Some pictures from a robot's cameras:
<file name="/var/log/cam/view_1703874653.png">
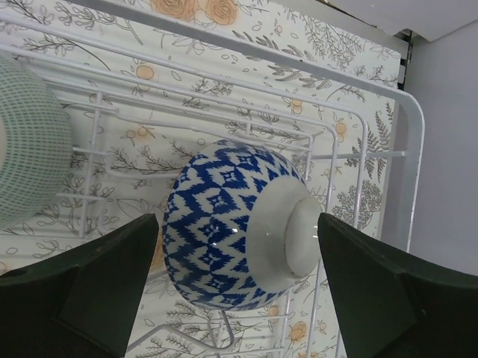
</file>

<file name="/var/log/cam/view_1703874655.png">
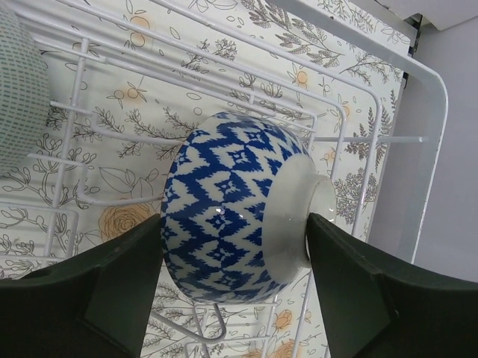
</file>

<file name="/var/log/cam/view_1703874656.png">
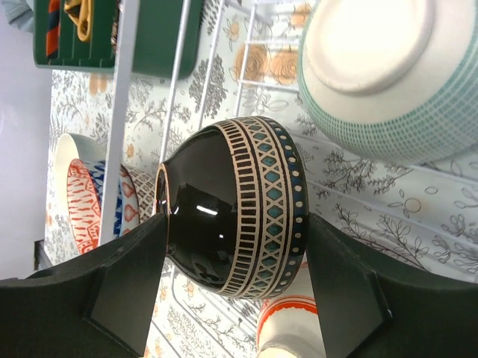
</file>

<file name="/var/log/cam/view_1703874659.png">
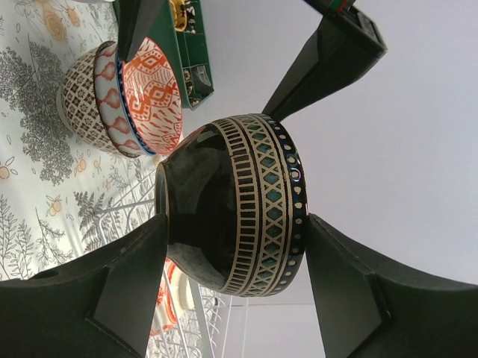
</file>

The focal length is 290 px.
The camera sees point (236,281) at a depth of 5.4 in.
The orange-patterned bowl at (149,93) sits 13.6 in from the camera.
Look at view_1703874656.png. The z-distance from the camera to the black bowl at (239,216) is 5.0 in.
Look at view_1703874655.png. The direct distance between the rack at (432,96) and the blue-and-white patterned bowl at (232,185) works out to 5.2 in.
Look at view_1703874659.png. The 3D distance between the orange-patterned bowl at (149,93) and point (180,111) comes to 1.6 in.
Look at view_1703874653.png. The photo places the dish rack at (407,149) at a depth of 7.3 in.
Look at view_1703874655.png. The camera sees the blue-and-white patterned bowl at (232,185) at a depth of 5.0 in.
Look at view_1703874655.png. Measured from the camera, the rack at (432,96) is 6.6 in away.
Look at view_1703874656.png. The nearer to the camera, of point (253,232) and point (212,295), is point (253,232).
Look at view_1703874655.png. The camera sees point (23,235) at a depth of 7.2 in.
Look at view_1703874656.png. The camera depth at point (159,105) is 14.4 in.
